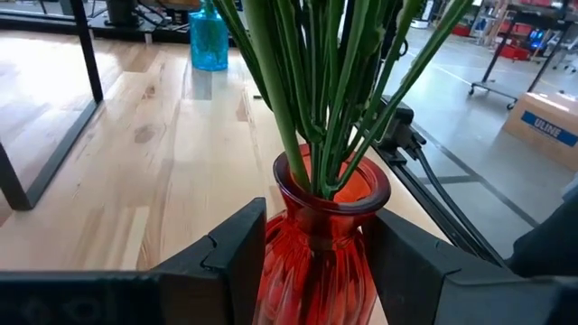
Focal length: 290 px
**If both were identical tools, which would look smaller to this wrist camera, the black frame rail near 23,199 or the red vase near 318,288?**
the black frame rail

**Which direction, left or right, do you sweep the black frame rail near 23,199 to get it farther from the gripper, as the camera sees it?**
left

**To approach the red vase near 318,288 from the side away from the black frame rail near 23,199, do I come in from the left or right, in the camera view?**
right

